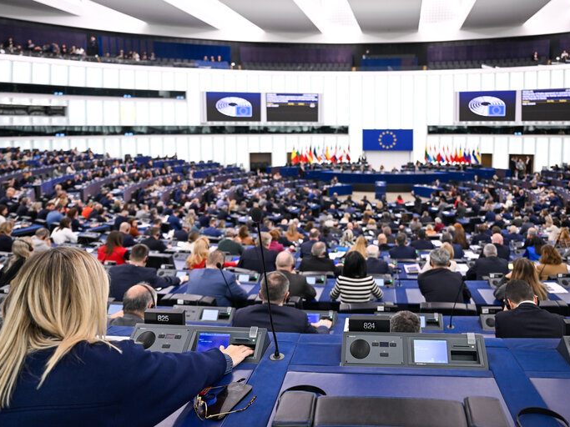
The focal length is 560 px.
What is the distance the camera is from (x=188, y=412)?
7.80 ft

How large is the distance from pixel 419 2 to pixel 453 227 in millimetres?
18617

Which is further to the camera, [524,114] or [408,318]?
[524,114]

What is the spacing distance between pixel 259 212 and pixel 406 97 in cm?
3293

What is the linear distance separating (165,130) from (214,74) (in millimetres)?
4465

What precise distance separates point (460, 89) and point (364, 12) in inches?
316

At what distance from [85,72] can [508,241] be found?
1013 inches

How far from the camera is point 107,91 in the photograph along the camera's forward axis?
1213 inches

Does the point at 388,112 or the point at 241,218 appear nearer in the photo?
the point at 241,218

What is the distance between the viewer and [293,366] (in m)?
2.76

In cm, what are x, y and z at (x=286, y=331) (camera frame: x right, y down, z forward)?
(1, 85, 400)

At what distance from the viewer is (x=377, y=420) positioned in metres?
2.02

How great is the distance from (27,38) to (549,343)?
32.0 meters

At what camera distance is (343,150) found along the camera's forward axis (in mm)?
34534

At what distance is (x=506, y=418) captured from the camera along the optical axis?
2.14m

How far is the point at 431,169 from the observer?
2813 cm

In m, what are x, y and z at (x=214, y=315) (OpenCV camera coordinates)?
(-0.57, 0.82, 4.43)

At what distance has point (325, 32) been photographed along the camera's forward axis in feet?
115

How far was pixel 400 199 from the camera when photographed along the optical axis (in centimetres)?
1935

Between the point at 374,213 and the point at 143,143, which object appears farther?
the point at 143,143

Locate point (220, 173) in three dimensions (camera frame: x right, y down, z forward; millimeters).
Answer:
(-3243, -2001, 28044)

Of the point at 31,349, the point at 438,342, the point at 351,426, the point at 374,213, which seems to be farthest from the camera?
the point at 374,213

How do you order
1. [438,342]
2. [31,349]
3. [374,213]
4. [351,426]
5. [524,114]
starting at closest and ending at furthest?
[31,349], [351,426], [438,342], [374,213], [524,114]
